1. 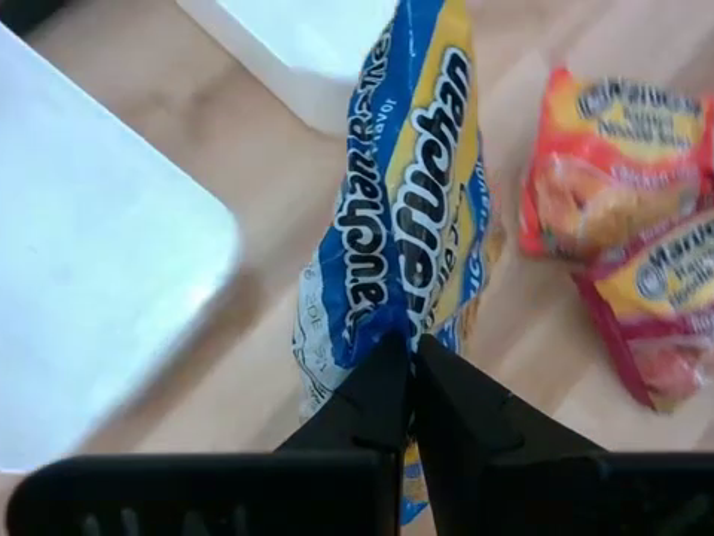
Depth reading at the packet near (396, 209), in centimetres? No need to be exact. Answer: 10 centimetres
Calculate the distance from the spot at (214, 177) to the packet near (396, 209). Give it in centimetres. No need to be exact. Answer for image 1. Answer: 23 centimetres
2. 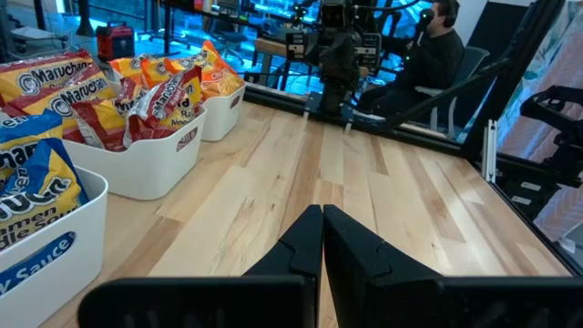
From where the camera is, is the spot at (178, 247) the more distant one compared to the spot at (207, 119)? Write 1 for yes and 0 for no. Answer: 0
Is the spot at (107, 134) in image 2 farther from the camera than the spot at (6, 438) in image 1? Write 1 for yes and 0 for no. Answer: 1
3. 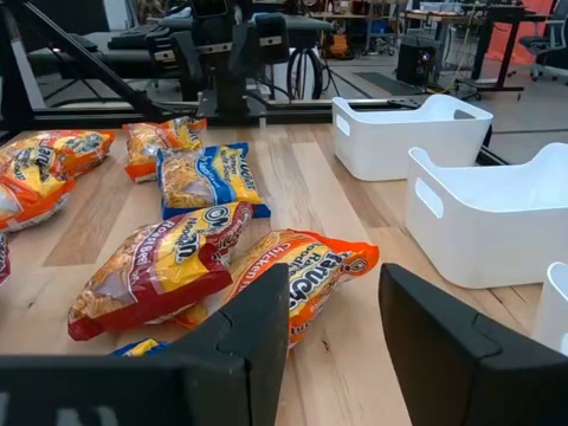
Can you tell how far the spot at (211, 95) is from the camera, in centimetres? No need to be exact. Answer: 78 centimetres
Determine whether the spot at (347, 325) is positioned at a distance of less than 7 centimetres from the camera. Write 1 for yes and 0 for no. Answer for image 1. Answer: 0
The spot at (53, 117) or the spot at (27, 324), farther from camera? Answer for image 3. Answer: The spot at (53, 117)
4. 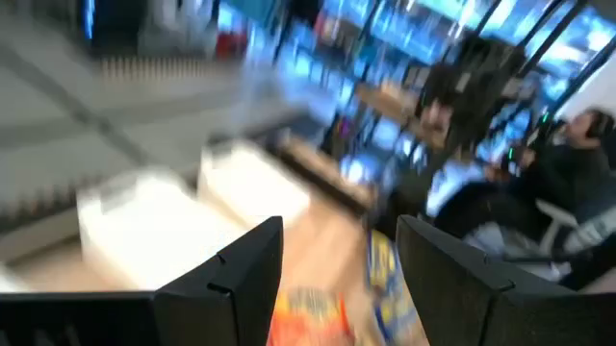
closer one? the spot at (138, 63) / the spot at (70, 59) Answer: The spot at (70, 59)
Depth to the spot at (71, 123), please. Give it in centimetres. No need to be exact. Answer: 173 centimetres
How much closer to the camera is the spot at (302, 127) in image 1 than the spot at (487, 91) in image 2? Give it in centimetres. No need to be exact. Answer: 46 centimetres
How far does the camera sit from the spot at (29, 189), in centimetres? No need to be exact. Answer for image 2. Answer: 19 centimetres
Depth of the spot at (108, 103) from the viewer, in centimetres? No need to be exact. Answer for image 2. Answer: 32 centimetres
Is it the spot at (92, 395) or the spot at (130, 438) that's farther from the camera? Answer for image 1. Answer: The spot at (130, 438)
